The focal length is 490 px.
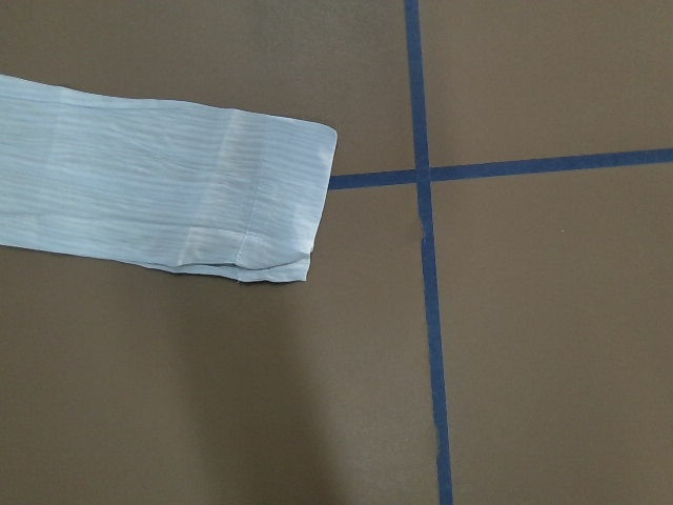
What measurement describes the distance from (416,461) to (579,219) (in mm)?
211

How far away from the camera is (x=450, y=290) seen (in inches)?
13.85

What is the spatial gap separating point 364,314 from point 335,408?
7.2cm

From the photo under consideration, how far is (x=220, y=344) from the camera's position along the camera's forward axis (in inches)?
14.02

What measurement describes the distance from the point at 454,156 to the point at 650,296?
17.3 cm

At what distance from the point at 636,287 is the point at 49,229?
0.426 meters

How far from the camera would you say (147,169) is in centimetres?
35.1

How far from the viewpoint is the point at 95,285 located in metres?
0.357

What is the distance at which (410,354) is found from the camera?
353mm

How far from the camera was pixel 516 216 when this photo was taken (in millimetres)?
350

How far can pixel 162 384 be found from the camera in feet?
1.171

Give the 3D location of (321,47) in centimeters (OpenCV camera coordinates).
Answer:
(-1.2, -14.6, 35.0)

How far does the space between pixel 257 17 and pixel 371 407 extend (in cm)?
29.4

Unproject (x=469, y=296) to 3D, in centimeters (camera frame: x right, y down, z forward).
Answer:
(9.5, 3.3, 35.2)

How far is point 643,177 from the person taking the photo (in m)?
0.348

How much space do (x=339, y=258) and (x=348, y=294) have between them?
0.027 meters

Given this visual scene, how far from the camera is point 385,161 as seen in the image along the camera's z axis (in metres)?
0.351

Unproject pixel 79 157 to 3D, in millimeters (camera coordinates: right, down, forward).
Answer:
(-187, -68, 352)
